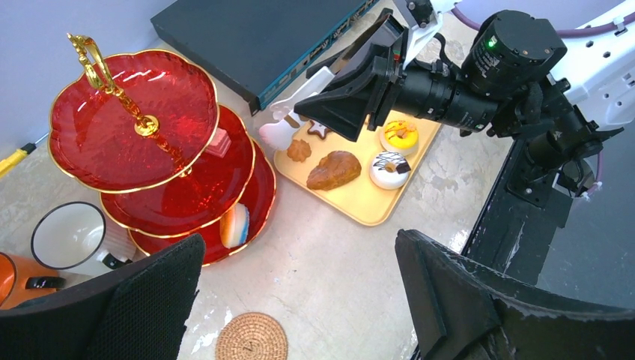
Seen from the camera, in which direction would pushing the glazed donut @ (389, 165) sideways first bring it nearer to the white mug: right or left?
left
Would 'it's to the left of the glazed donut' be a correct hint for locating the white mug in this photo?
yes
Trimming the picture strip by strip from its bottom, does the glazed donut survive longer than the white mug?
yes
